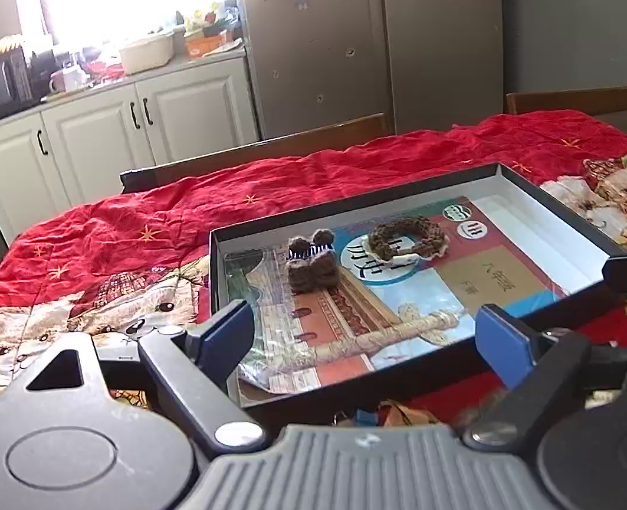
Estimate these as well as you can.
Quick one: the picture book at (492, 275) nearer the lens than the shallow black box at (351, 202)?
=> yes
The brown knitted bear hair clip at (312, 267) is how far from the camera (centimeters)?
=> Its depth is about 36.6 cm.
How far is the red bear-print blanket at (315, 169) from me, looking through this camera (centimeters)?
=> Around 57.2 cm.
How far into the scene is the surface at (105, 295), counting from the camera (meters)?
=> Close to 0.423 m.
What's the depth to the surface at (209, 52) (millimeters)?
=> Its depth is about 1665 mm.
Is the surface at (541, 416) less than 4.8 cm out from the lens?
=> no
